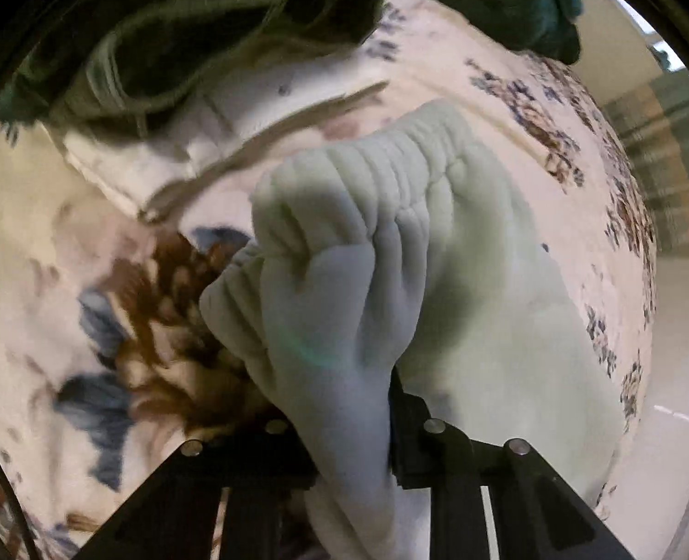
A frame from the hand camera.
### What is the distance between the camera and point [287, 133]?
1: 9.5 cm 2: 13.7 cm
2: 13.7 cm

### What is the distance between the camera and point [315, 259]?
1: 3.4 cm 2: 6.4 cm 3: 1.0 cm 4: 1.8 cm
2: 6.4 cm

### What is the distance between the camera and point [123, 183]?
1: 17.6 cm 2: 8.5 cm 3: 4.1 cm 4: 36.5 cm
2: 8.5 cm

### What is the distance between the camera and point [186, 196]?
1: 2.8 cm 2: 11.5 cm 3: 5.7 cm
2: 11.5 cm

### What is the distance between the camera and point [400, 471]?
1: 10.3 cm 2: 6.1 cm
2: 6.1 cm

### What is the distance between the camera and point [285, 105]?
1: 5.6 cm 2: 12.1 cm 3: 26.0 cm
2: 12.1 cm

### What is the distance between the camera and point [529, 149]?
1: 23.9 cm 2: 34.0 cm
1: 23.9 cm

